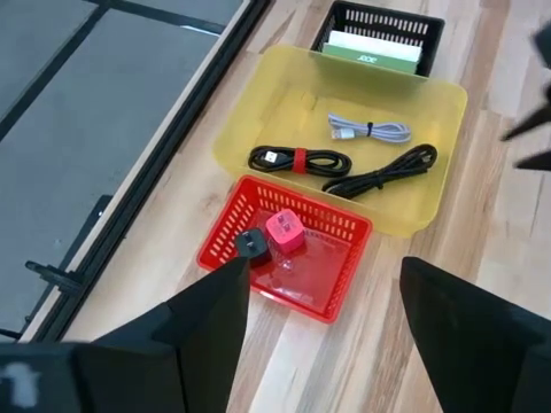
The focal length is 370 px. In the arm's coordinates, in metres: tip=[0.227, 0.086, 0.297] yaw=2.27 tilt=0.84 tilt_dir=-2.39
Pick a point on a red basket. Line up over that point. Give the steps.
Red basket: pixel (305, 279)
Where the gripper would land: (324, 368)
Error right in the picture ≈ -0.017 m
Error up in the picture ≈ 0.091 m
Picture right, in the arm's axes = (cos(yaw), sin(yaw)) = (cos(2.27), sin(2.27)) = (-0.644, 0.765)
Picture up, in the arm's axes = (-sin(yaw), cos(yaw)) = (-0.765, -0.644)
Move = error right × picture right + error up × picture up = -0.017 × (-0.644, 0.765) + 0.091 × (-0.765, -0.644) = (-0.059, -0.072) m
Goal = tip + move = (0.227, 0.086) + (-0.059, -0.072) = (0.168, 0.014) m
Length of the move = √((-0.059)² + (-0.072)²) = 0.093 m
Lined up to begin with (within 0.02 m)? 0.093 ≥ 0.02, so no
